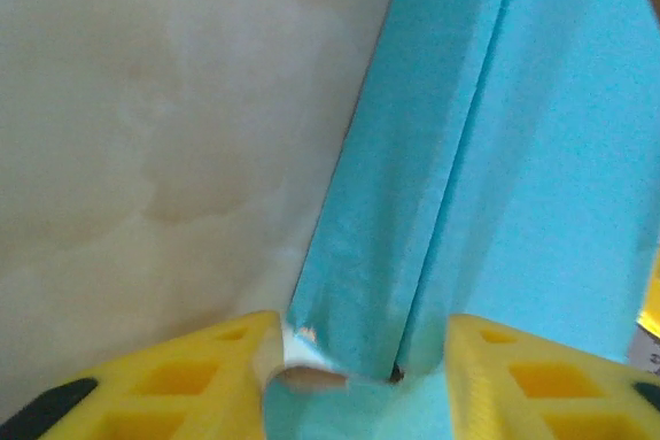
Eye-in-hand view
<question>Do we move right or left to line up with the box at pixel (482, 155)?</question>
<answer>Right</answer>
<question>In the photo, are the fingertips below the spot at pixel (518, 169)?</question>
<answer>Yep</answer>
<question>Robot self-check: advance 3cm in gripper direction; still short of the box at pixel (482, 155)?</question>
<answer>Nope</answer>
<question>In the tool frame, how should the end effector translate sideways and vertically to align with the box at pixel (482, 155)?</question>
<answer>2.6cm to the right and 3.2cm up</answer>
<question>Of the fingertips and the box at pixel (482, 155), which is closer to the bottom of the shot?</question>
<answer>The fingertips</answer>
